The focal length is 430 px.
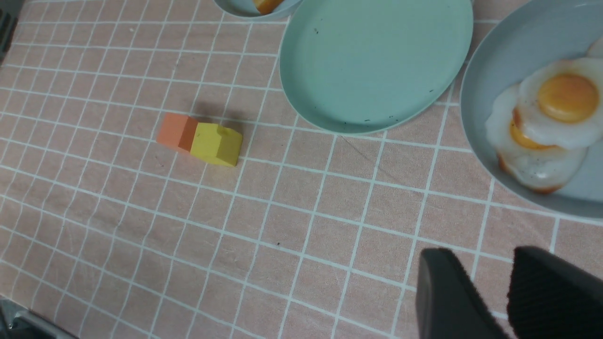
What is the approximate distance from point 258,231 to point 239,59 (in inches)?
8.06

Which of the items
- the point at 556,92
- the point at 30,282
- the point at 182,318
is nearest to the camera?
the point at 556,92

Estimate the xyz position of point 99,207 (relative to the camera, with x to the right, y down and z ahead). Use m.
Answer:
(-0.261, 0.038, 0.529)

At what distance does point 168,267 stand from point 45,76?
41.4 centimetres

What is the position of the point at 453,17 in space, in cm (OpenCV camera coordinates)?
(12.8, -14.4, 38.5)

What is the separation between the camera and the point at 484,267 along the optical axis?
0.32m

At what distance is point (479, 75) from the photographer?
355mm

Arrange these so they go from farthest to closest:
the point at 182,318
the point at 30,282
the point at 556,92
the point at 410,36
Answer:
the point at 30,282, the point at 182,318, the point at 410,36, the point at 556,92

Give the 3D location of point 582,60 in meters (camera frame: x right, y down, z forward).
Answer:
(0.204, -0.087, 0.321)

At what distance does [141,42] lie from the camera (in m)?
0.58

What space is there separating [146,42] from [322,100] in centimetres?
29.4

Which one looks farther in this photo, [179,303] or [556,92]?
[179,303]

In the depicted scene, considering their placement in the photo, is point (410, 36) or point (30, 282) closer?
point (410, 36)

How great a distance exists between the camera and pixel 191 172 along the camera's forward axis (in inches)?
18.87

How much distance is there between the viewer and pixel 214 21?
0.53 meters

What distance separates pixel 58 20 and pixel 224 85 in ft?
1.29

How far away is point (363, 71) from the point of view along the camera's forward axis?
415 mm

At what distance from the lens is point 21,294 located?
548 millimetres

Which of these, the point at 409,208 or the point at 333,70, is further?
the point at 333,70

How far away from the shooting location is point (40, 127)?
63.0 centimetres

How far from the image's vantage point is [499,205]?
33.1 centimetres

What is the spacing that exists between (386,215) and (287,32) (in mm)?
219

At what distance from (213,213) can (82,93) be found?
0.31 meters
